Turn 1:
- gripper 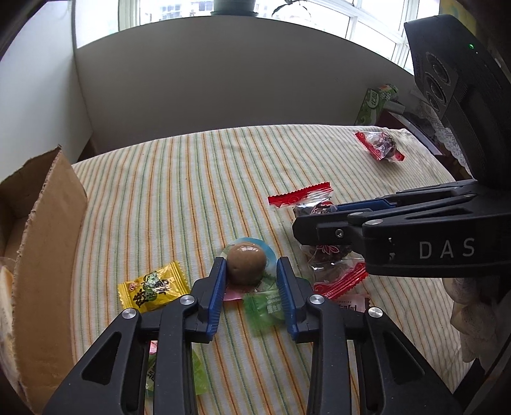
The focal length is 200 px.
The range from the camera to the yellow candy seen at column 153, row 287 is 105 mm.
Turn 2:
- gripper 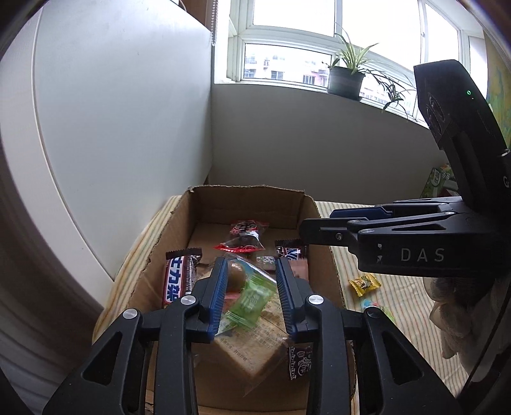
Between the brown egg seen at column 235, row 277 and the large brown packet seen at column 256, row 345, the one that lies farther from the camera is the brown egg.
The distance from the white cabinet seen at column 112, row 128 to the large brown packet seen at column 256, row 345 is 257 mm.
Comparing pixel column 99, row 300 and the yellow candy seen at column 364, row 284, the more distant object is the yellow candy seen at column 364, row 284.
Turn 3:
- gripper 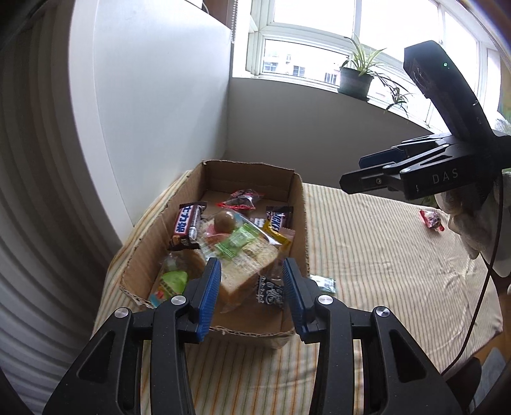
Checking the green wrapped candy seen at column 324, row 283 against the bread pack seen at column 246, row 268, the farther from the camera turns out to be the green wrapped candy.
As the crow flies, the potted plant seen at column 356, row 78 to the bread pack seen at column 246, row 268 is 778 mm.
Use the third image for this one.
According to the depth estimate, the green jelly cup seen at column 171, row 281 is 185 mm from the camera.
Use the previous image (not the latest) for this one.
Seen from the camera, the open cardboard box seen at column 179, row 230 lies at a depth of 224 mm.
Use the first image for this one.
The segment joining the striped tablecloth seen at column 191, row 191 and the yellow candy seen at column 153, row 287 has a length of 87 mm.
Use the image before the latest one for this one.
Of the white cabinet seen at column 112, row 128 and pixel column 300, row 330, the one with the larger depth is the white cabinet seen at column 112, row 128.
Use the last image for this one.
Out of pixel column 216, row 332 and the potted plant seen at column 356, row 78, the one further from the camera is the potted plant seen at column 356, row 78.
